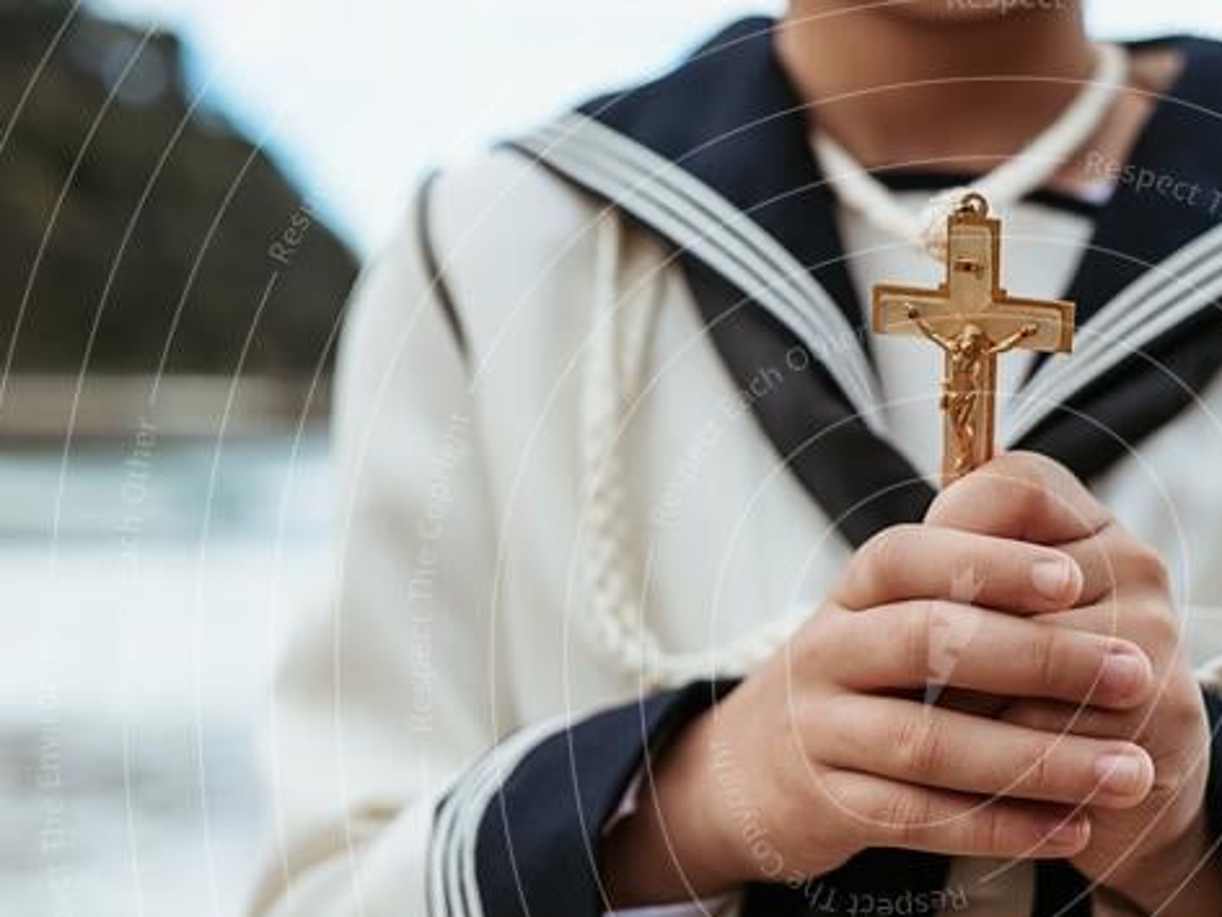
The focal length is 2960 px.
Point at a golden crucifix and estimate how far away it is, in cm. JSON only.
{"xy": [969, 330], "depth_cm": 70.3}
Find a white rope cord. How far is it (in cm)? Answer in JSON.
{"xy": [625, 374], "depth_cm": 83.0}
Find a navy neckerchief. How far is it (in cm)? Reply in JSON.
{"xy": [855, 462], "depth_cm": 79.8}
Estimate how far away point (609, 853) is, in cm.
78.0
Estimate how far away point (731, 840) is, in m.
0.759
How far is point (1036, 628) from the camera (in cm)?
68.6
